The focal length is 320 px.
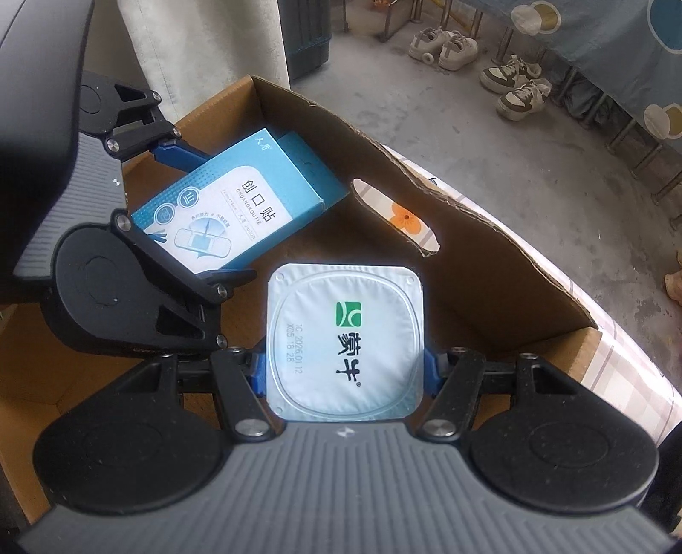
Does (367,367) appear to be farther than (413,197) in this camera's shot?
No

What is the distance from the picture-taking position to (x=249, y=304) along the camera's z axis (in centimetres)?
25.2

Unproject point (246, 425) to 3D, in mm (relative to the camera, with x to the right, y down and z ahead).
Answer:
(-22, 35, 63)

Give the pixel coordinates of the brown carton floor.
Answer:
(324, 239)

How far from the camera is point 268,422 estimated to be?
0.066 m

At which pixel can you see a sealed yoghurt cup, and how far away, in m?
(345,341), 0.119 m

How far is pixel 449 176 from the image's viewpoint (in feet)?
2.926

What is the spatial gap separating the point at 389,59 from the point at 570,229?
0.965 m

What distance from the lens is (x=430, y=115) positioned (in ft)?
3.259

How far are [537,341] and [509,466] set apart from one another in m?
0.184

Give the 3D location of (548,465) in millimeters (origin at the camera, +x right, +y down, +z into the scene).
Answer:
(41, 39, 44)

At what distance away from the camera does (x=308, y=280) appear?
0.125m

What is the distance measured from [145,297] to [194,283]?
0.028m

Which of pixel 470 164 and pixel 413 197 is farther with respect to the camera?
pixel 470 164

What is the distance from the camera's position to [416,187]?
0.632ft

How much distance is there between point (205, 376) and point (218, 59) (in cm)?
53.7

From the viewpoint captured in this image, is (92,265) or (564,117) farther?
(564,117)

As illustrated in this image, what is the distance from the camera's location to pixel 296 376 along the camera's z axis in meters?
0.115

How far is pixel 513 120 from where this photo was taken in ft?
3.246
